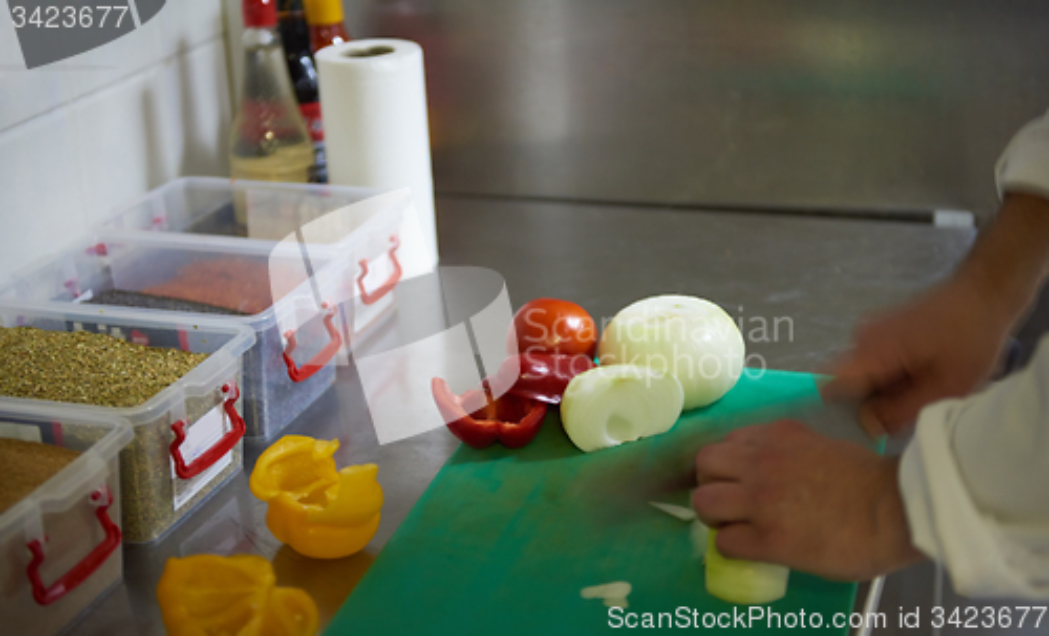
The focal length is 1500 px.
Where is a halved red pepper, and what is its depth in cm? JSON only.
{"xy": [489, 416], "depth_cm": 106.2}
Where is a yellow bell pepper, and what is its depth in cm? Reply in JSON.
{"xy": [317, 498], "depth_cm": 95.5}
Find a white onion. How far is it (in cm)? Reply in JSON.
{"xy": [678, 345], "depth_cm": 107.5}
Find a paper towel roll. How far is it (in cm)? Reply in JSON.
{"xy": [382, 131], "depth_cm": 126.7}
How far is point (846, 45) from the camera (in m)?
1.418
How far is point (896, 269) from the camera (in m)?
1.328
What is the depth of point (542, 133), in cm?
152.0
